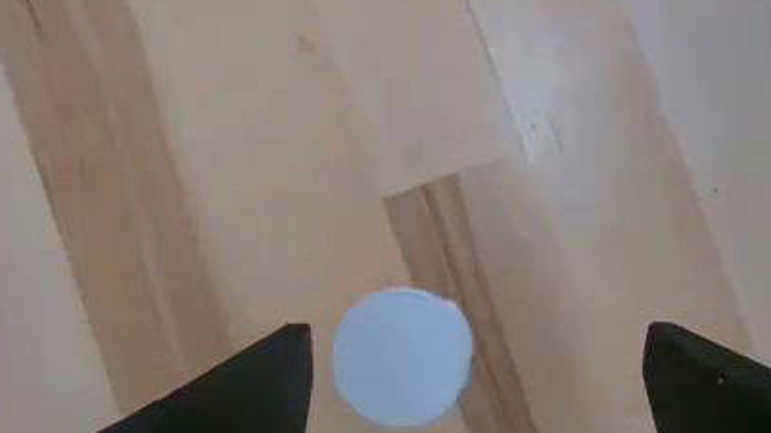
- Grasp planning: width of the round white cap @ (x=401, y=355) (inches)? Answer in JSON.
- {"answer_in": 1}
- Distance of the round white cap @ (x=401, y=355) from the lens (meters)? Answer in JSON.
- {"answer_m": 0.12}
